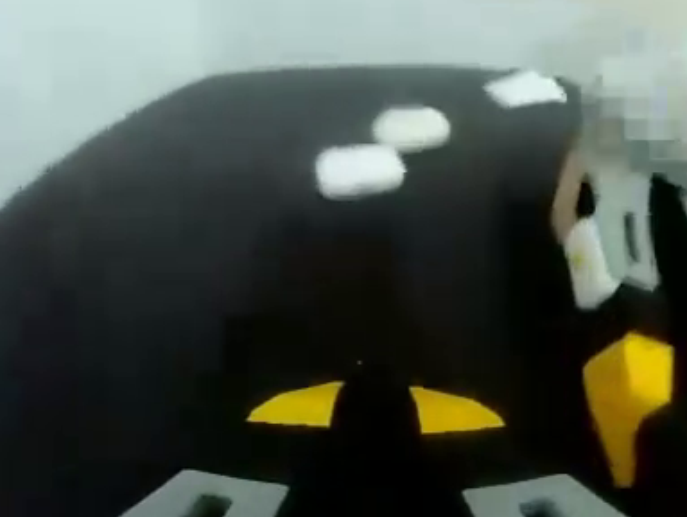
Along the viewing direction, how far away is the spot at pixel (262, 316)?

Approximately 7 inches.

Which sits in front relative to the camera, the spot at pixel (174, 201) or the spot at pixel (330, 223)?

The spot at pixel (330, 223).

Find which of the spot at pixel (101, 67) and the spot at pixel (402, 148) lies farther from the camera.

The spot at pixel (101, 67).

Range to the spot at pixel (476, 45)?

Approximately 20 inches.

